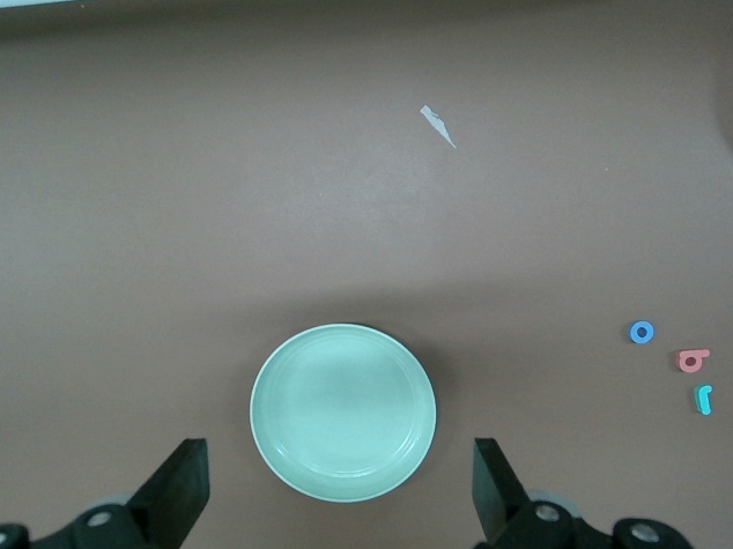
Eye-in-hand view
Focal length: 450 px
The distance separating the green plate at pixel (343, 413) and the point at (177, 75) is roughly 40.6 centimeters.
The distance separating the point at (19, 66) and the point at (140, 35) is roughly 13.6 centimeters.
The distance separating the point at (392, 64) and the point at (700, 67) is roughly 31.6 centimeters.
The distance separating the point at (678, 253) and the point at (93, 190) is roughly 63.7 centimeters.
